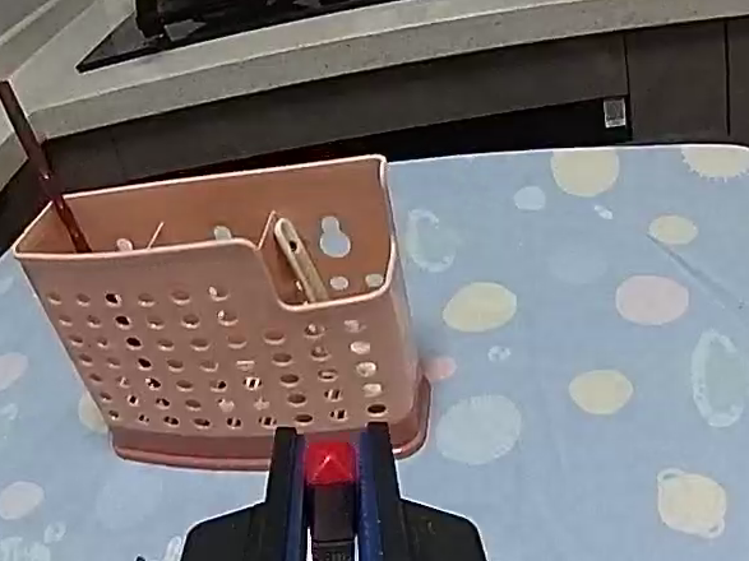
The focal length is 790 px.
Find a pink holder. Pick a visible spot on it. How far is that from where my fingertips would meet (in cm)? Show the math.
Where the fingertips would meet: pixel (340, 477), depth ≈ 12.9 cm
Pink holder: pixel (190, 337), depth ≈ 37.6 cm
Ahead = object depth - fingertip depth = 37.6 - 12.9 = 24.7 cm
Right of the fingertips ≈ -7.0 cm
Down from the fingertips ≈ 0.1 cm
Distance = √(ahead² + right² + down²) = √(24.7² + (-7.0)² + 0.1²) = 25.7 cm
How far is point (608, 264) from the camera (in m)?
0.496
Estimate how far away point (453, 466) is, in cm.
39.0
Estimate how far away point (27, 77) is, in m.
1.024
